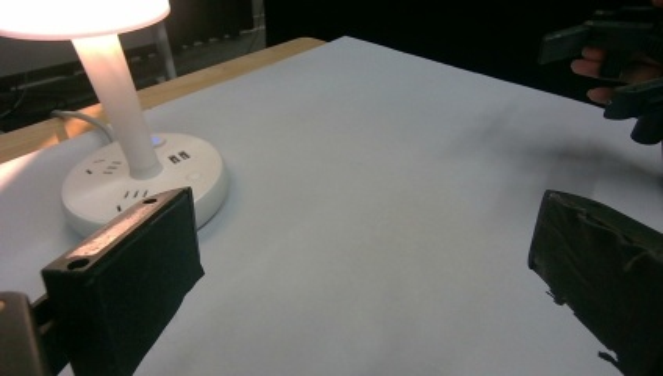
Q1. Along the viewing direction, how far away is pixel (421, 357)? Answer in a sentence.
A1. The estimated depth of pixel (421, 357) from the camera is 19.8 cm.

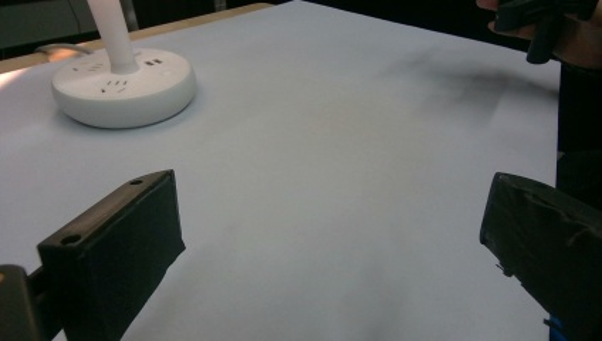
Q2. Along the viewing direction, how far away is pixel (26, 165)? Answer in a sentence.
A2. The estimated depth of pixel (26, 165) from the camera is 22.1 cm.

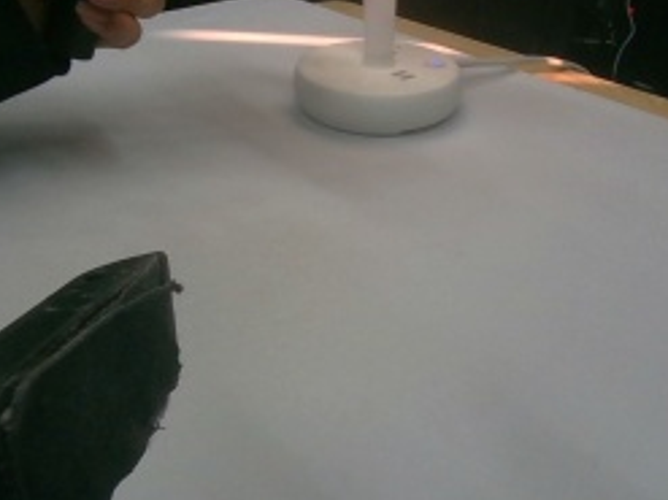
Q3. Along the viewing direction, how far away is pixel (74, 498)? Answer in a sentence.
A3. The estimated depth of pixel (74, 498) from the camera is 6.7 cm.

